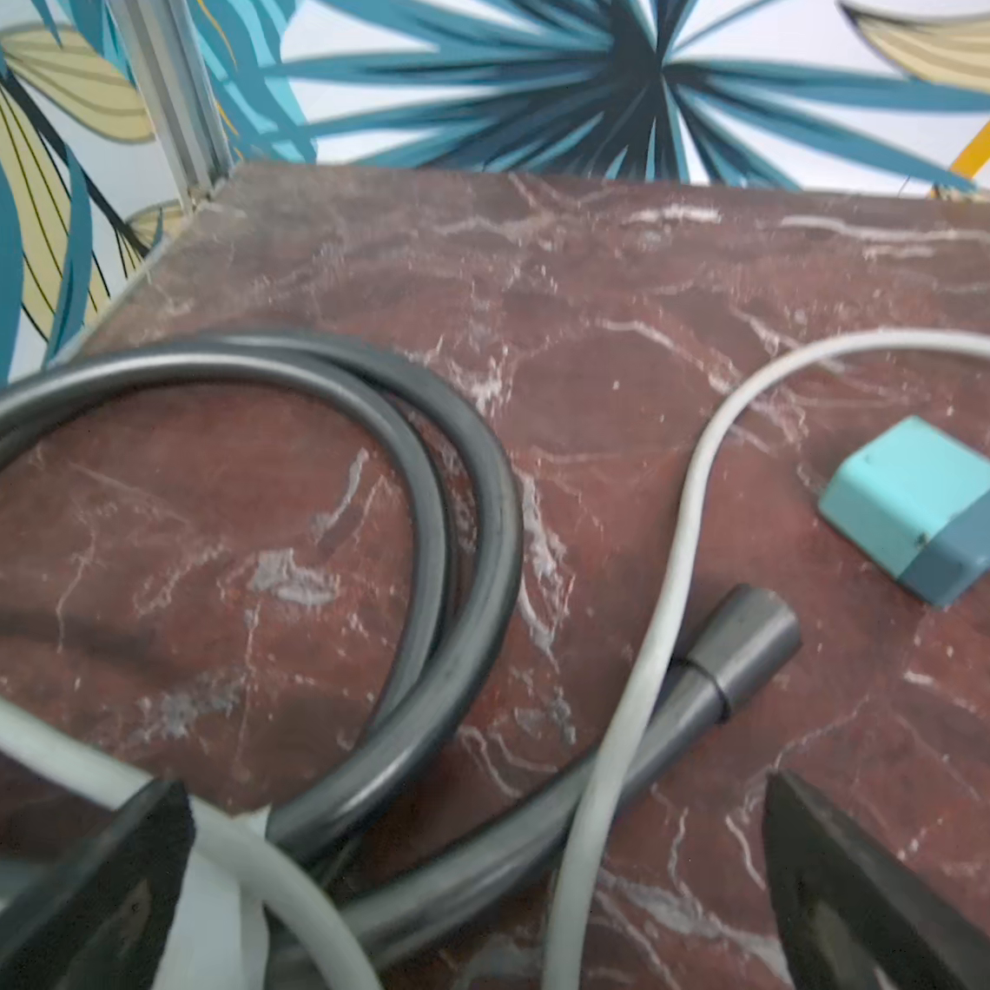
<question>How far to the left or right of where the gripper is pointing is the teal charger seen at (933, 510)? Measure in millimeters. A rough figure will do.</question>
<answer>Right by 138 mm</answer>
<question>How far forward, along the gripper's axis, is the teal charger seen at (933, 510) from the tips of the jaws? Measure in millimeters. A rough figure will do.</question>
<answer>Around 87 mm</answer>
